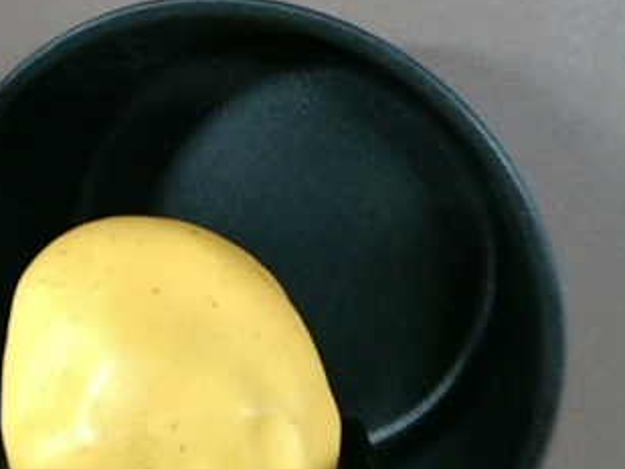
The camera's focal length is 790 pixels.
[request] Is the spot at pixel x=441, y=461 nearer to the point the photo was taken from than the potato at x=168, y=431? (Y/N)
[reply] N
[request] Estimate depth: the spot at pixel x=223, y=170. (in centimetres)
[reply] 27.6 cm
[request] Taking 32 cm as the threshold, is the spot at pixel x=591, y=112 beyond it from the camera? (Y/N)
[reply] N
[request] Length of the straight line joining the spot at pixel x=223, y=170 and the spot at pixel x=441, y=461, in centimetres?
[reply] 11.9 cm
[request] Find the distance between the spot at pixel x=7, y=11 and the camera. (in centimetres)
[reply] 27.9 cm
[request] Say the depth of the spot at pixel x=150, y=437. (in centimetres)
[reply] 12.5 cm
